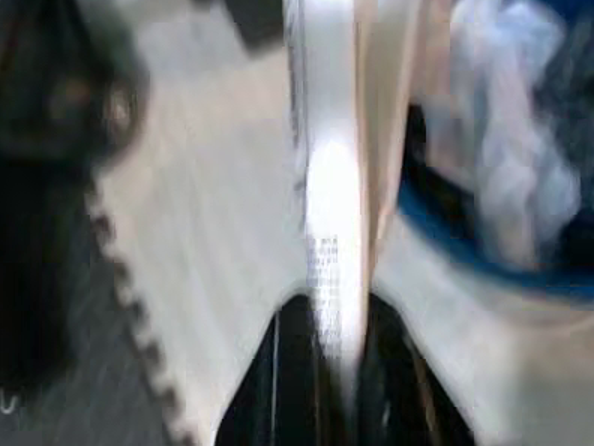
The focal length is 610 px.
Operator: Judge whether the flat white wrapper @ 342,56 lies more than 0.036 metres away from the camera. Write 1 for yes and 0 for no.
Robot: 1
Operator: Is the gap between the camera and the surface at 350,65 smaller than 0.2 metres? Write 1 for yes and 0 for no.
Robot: 1
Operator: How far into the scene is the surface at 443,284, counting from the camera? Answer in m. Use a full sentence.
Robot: Along the camera's viewing axis, the surface at 443,284 is 0.670 metres out.
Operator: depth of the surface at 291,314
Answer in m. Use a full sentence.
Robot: From the viewpoint of this photo, the surface at 291,314 is 0.090 metres away.
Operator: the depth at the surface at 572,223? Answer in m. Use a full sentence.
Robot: The z-distance from the camera to the surface at 572,223 is 0.576 metres.
